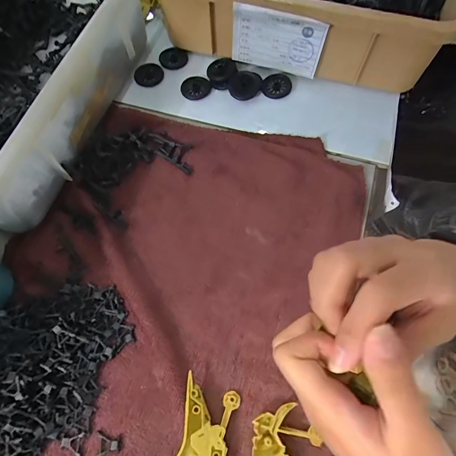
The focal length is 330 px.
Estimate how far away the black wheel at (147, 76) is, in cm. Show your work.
Opposite edges: (133, 75), (163, 75)
Real span ≈ 4.0 cm
Span in pixels = 163 − 133 = 30 px
Depth = focal length × real span ÷ span in pixels = 330 × 4.0 ÷ 30 = 44.0 cm
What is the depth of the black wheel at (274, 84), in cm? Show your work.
Opposite edges: (261, 86), (292, 86)
Real span ≈ 4.0 cm
Span in pixels = 292 − 261 = 31 px
Depth = focal length × real span ÷ span in pixels = 330 × 4.0 ÷ 31 = 42.6 cm
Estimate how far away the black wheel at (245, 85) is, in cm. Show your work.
Opposite edges: (228, 85), (261, 85)
Real span ≈ 4.3 cm
Span in pixels = 261 − 228 = 33 px
Depth = focal length × real span ÷ span in pixels = 330 × 4.3 ÷ 33 = 43.0 cm
